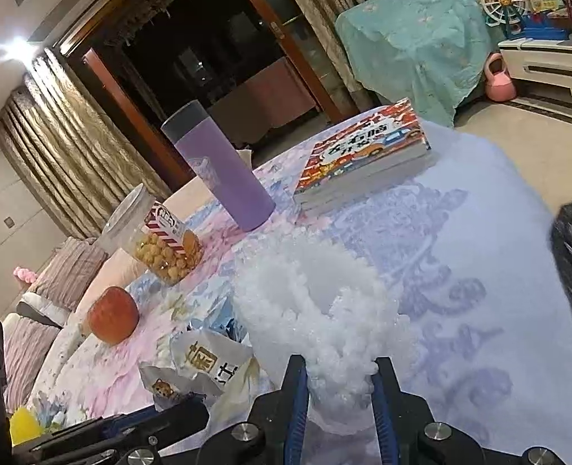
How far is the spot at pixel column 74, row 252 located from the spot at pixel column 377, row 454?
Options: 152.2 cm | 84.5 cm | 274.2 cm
274.2 cm
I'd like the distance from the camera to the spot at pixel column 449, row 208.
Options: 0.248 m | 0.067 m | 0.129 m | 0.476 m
0.248 m
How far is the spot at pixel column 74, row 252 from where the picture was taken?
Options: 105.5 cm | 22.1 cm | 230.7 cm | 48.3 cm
230.7 cm
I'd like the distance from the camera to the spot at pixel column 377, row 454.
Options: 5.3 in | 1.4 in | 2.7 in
5.3 in
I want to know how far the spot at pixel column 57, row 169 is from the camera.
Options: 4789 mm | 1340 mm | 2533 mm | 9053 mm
2533 mm
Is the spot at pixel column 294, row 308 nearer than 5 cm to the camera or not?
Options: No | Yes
No
